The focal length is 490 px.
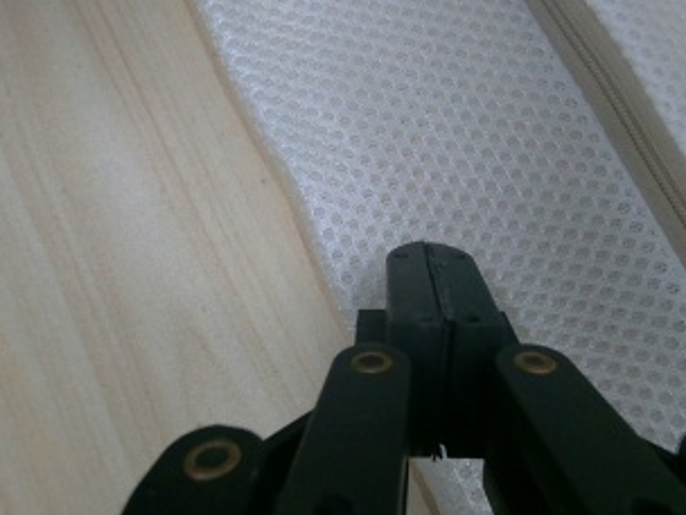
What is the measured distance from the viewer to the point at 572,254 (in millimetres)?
100

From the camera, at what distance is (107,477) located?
11.4cm

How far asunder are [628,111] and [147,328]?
125mm

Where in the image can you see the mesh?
(447, 120)

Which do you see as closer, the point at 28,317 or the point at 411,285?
the point at 411,285

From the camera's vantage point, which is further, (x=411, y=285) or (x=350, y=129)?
(x=350, y=129)

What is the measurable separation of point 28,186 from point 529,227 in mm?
119

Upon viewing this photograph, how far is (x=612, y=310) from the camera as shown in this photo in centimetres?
9.7

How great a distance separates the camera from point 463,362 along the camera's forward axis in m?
0.07

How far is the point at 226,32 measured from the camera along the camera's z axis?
12.6 centimetres

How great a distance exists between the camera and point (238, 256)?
0.388ft

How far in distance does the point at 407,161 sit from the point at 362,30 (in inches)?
1.32

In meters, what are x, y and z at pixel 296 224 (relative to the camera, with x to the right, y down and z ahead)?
(-0.011, -0.008, 0.118)

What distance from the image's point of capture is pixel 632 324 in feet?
0.32

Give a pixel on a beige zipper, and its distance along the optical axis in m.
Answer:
[637,154], 0.112 m

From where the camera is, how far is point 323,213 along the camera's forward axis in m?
0.11

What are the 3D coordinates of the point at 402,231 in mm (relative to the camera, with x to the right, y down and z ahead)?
(13, -5, 102)

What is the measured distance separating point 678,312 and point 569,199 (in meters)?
0.03

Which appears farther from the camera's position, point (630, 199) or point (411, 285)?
point (630, 199)
